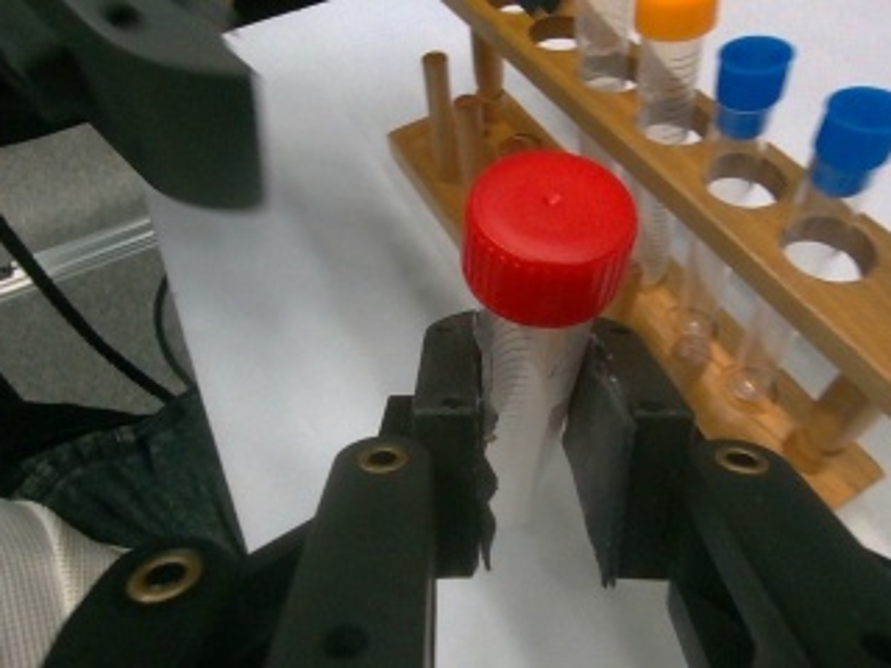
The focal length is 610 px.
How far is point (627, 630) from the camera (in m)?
0.181
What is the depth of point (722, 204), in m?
0.161
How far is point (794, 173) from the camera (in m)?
0.165
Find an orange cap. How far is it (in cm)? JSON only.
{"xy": [669, 29], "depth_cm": 15.1}
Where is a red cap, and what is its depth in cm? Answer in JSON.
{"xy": [552, 210], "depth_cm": 5.7}
